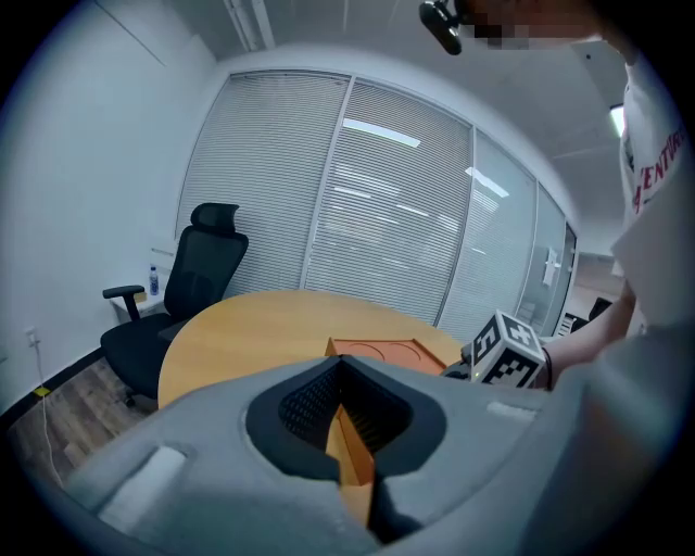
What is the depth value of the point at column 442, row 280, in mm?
The picture puts the point at column 442, row 280 at a depth of 1178 mm.
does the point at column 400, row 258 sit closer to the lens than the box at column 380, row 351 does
no
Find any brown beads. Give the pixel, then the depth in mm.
I can't tell, because I don't see any brown beads.
